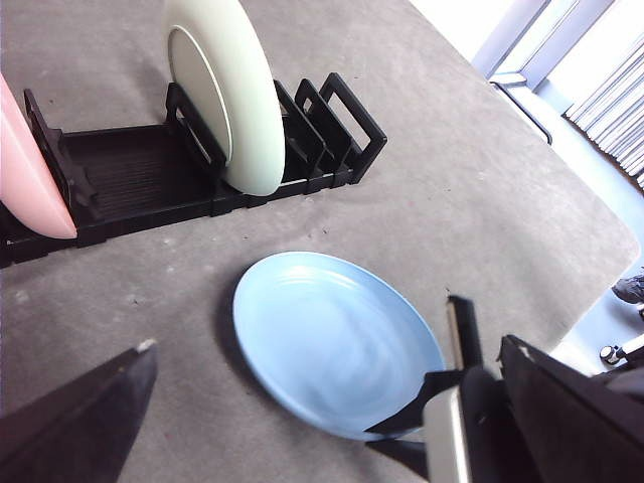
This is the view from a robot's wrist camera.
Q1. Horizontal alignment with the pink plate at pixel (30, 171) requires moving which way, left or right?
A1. Left.

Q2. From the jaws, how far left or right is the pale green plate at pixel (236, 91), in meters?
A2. Left: 0.068 m.

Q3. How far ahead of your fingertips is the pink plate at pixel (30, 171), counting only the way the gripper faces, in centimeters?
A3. 15.0 cm.

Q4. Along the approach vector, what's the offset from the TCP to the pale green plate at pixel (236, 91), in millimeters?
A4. 245 mm.

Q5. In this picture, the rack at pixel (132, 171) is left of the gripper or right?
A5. Left.

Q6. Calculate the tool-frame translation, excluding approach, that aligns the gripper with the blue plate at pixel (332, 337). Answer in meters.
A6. Right: 0.002 m; down: 0.163 m.

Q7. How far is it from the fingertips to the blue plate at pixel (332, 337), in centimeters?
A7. 31.1 cm.

